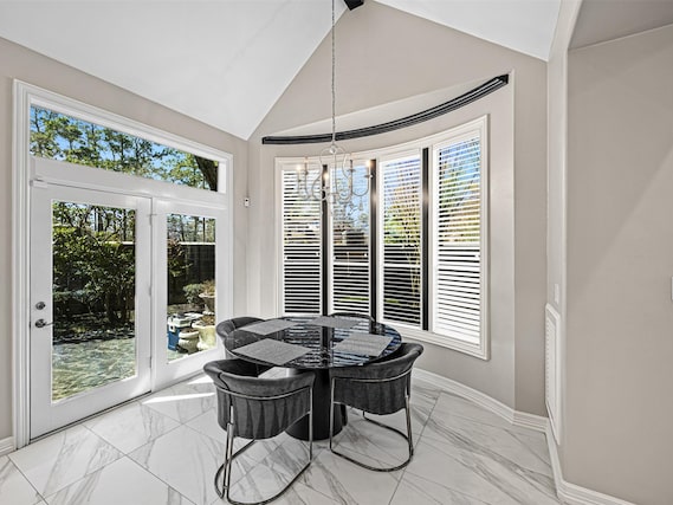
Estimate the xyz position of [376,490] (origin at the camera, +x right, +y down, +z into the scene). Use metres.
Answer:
(0.24, 1.43, 1.96)

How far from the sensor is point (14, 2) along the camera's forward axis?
85.6 inches

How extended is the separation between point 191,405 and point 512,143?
145 inches

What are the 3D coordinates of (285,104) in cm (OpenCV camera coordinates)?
(-66, -189, 413)

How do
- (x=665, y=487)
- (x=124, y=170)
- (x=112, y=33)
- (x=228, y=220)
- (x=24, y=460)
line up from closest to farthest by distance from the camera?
(x=665, y=487) → (x=24, y=460) → (x=112, y=33) → (x=124, y=170) → (x=228, y=220)

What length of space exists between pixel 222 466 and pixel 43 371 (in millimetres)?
1646

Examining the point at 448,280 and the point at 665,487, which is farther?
the point at 448,280

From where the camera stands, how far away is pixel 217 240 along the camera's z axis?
404 cm

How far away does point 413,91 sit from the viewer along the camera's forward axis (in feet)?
10.5

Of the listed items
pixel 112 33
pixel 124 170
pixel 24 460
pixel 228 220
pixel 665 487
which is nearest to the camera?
pixel 665 487

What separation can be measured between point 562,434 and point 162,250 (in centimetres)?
364

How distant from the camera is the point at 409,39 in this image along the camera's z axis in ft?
10.6

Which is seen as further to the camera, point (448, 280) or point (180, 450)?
point (448, 280)

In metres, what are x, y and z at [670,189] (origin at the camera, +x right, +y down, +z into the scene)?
(1.71, -0.32, 1.70)

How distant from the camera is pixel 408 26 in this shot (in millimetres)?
3235

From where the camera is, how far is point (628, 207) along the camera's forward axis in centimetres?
177

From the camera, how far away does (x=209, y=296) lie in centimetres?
396

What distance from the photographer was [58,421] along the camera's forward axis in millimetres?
2571

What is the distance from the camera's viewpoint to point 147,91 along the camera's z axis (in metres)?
3.17

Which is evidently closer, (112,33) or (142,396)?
(112,33)

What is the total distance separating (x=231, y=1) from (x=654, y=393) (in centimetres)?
419

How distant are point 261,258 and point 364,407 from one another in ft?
8.82

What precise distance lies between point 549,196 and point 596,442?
1.63 metres
